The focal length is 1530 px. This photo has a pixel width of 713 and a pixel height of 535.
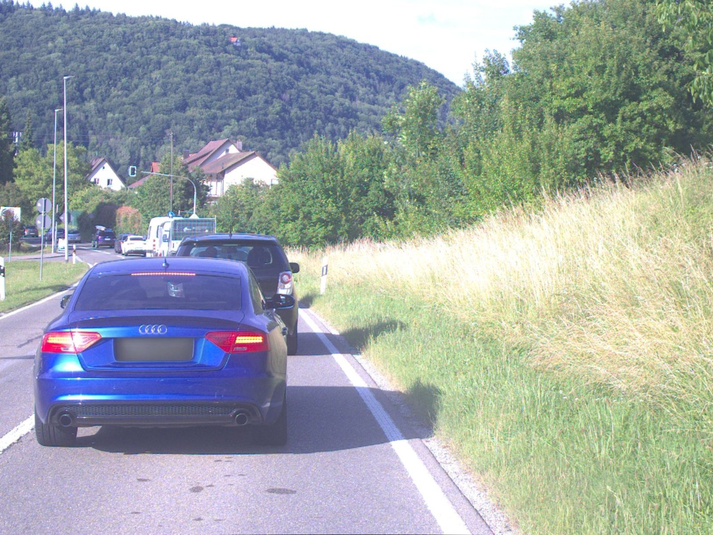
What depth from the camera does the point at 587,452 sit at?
31.6 ft

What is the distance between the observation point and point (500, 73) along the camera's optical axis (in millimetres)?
45430

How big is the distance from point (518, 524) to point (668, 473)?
2.99 ft

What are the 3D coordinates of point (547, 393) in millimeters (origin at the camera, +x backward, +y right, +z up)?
(-12378, 1541, -1017)

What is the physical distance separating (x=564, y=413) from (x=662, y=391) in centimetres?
102

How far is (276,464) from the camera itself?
10.5m

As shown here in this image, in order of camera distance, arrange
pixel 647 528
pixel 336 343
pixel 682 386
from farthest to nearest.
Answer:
pixel 336 343 > pixel 682 386 > pixel 647 528

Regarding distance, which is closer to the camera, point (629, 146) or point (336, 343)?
point (336, 343)

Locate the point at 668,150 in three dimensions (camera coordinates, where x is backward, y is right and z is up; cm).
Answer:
(-4639, 945, 352)

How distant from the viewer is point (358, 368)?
18.4 meters

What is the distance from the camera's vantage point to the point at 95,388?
10.1 metres

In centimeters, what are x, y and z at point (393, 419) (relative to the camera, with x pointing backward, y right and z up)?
(-1319, 32, -130)

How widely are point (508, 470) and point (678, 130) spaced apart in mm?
38750

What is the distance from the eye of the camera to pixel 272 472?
400 inches

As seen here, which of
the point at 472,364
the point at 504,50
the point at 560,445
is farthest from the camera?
the point at 504,50

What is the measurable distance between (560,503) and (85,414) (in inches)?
135

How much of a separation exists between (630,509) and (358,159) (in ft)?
236

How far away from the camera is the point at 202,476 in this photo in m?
9.93

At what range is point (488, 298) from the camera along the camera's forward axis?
22.9 metres

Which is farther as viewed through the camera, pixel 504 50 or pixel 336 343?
pixel 504 50

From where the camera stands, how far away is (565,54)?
4765 centimetres

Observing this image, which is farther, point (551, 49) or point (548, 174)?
point (551, 49)

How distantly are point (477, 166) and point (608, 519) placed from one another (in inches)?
1478
